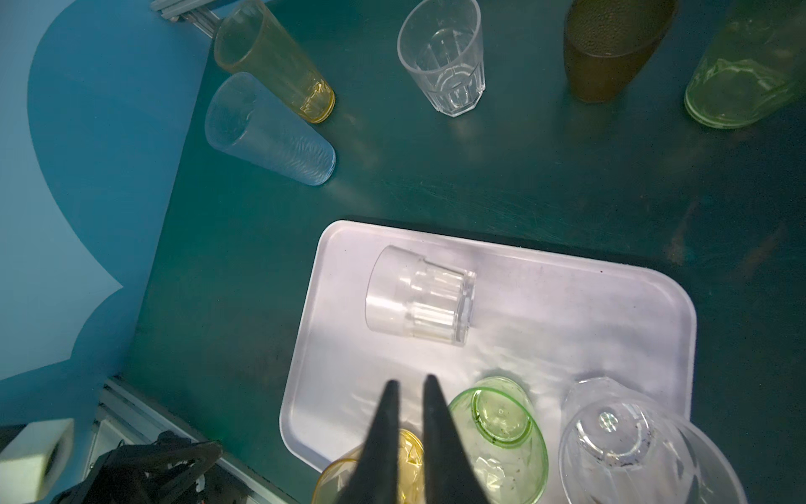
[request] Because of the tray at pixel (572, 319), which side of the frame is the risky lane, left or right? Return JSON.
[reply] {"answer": "right"}
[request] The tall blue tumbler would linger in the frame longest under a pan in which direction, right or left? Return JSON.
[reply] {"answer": "left"}
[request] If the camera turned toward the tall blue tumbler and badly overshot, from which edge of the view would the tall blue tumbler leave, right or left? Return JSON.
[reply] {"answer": "right"}
